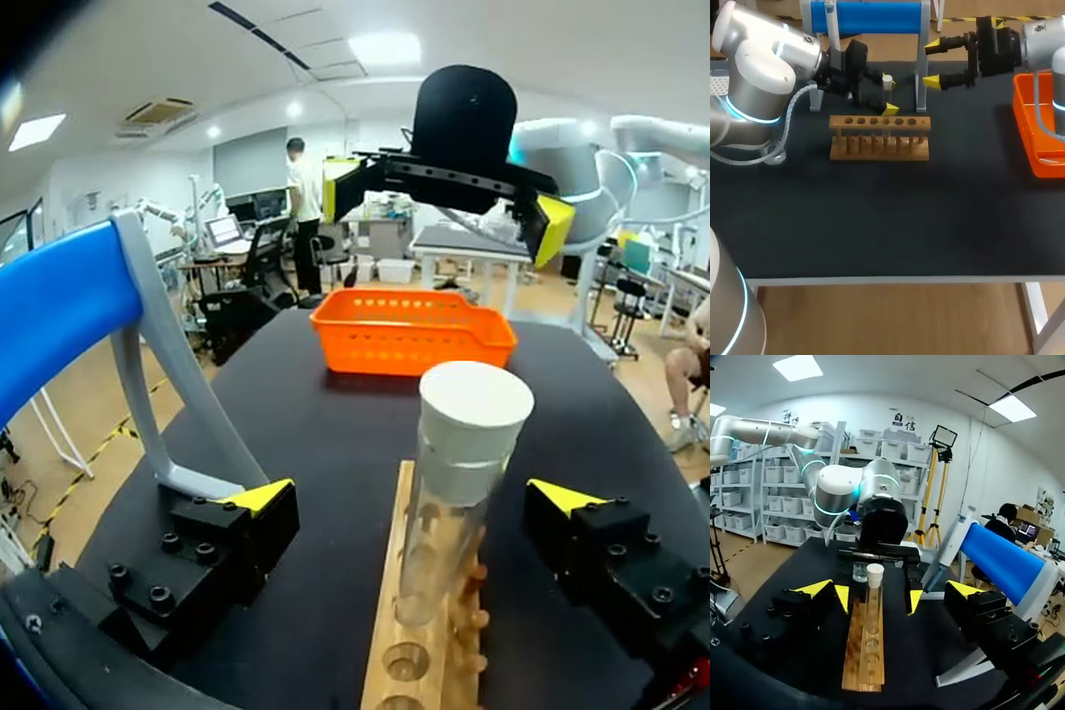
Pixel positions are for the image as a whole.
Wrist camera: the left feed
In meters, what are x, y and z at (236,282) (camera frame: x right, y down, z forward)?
(-1.116, -0.667, 2.751)

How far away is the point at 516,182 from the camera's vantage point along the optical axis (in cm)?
16.6

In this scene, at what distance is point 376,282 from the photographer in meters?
3.593

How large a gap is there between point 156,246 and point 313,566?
5.470m

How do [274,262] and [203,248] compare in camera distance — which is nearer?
[274,262]

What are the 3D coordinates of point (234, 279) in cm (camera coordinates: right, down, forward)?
(-117.8, -72.9, 281.5)

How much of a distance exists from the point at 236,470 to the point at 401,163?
255 mm

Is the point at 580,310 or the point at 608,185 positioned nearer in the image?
the point at 608,185

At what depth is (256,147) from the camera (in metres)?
4.698

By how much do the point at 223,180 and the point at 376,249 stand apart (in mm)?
3914

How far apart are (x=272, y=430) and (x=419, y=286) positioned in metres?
3.270

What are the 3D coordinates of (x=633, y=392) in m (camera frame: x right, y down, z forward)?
(1.857, 0.238, 1.486)

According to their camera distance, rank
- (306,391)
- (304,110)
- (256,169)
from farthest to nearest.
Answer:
(256,169) > (304,110) > (306,391)

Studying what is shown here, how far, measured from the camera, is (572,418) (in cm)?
34.1

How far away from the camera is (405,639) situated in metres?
0.100

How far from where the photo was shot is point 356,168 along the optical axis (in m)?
0.172

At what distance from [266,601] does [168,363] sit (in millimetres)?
192

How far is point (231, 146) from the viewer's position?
4.745 metres

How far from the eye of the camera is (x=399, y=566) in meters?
0.142

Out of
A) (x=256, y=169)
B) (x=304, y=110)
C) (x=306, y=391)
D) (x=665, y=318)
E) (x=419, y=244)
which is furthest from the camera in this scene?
(x=256, y=169)

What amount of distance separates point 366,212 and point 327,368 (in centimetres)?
377.0

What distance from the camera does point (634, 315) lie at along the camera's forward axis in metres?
1.737

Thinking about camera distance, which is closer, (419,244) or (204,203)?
(419,244)
